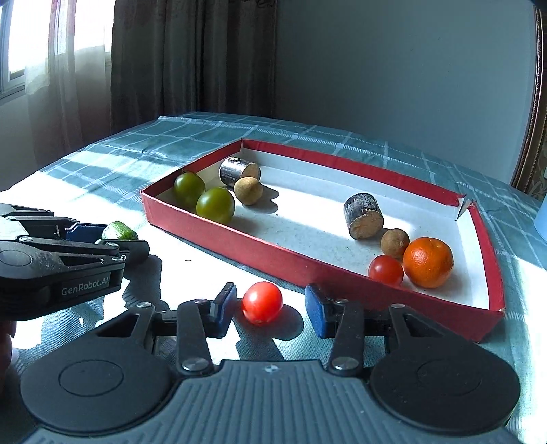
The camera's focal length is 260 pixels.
- What's the distance between the red cherry tomato located at (263, 299) and the orange located at (428, 259)? (in millimetres) Answer in JSON.
- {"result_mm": 126}
- how wide would u say the red cherry tomato located at (263, 299) is
(in millimetres) Answer in JSON.
- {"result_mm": 24}
- What depth does the camera see the red cherry tomato located at (263, 299) at? (in millimetres) Answer in JSON.
- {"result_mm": 146}
- What's the camera's distance to the orange? (in millimetres) Answer in JSON.
- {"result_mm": 166}
